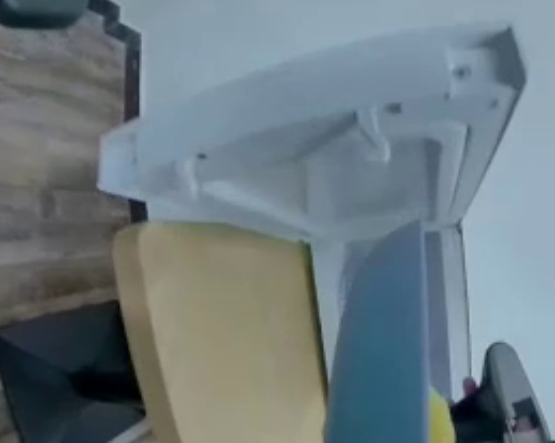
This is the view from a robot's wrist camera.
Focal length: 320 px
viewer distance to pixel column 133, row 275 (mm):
243
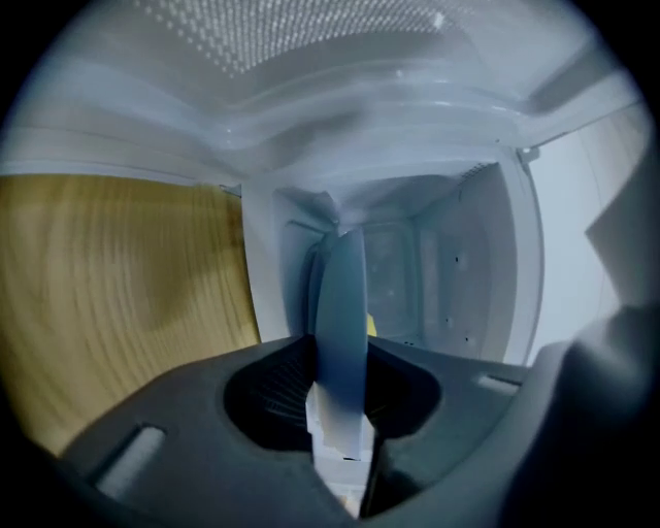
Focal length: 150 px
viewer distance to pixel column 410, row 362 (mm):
56
